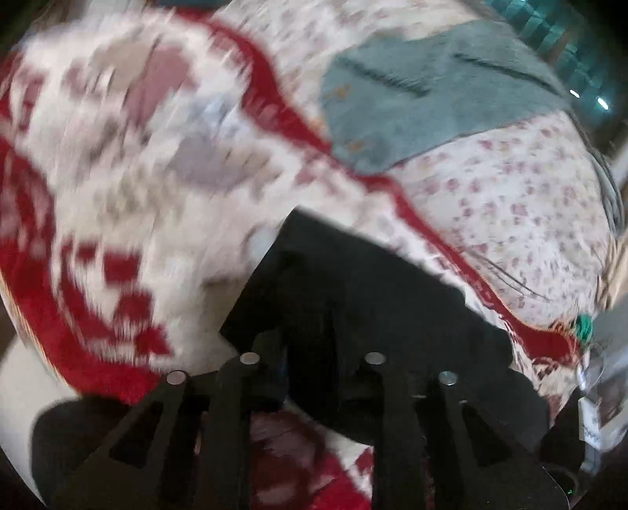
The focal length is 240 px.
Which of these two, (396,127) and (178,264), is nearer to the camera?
(178,264)

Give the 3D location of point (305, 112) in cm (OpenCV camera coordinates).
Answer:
(-1.0, -28.5, 41.4)

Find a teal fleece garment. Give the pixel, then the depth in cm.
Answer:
(423, 102), 36.2 cm

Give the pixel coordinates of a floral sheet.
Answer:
(521,204)

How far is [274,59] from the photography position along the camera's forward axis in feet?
1.201

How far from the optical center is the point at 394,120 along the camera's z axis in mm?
374

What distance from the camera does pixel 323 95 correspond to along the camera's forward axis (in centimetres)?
39.1

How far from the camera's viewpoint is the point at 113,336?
9.9 cm

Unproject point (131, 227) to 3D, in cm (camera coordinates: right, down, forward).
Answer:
(-12.9, -2.1, 13.9)

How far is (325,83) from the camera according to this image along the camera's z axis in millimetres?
379

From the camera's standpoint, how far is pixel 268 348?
8.9 centimetres

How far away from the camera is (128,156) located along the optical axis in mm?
182

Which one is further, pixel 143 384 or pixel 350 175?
pixel 350 175

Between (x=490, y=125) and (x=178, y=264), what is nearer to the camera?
(x=178, y=264)

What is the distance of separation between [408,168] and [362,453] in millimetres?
454

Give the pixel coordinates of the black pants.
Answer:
(376, 298)

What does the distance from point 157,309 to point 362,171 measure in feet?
1.250

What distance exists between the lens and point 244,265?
167mm

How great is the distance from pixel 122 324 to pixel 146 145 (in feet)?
0.659

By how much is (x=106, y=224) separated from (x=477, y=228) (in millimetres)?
594
